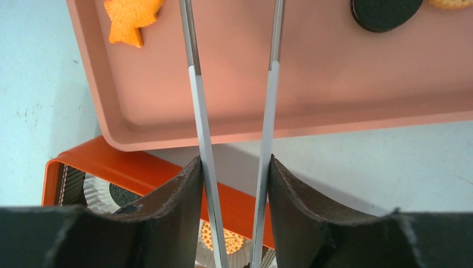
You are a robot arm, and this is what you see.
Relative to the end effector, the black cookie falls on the right.
